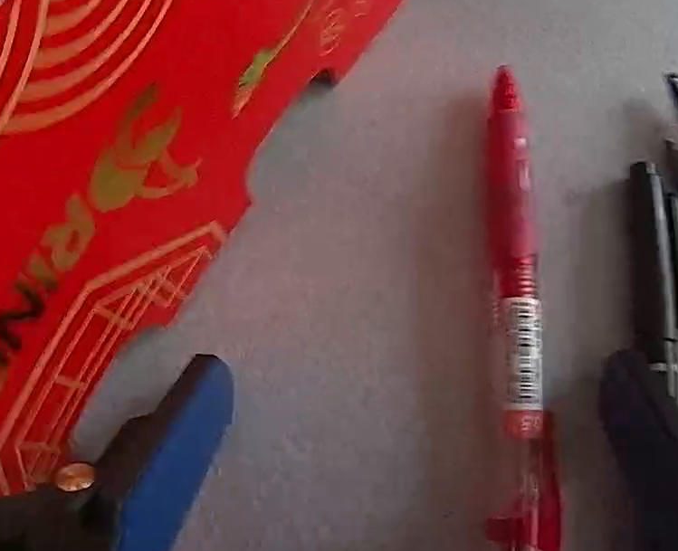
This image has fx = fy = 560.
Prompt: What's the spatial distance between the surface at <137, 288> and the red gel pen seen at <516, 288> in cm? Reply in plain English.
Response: Just about 8.3 cm.

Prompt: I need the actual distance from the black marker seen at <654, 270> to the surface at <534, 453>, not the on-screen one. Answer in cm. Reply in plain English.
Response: Estimated: 5.1 cm.

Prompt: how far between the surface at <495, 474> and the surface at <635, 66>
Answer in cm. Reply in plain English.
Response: Just about 12.7 cm.

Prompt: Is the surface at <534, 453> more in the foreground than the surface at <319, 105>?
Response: Yes

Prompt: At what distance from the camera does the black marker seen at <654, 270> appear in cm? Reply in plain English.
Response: About 11.5 cm.

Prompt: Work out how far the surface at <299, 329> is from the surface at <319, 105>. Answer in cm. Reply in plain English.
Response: About 6.4 cm, straight-line.

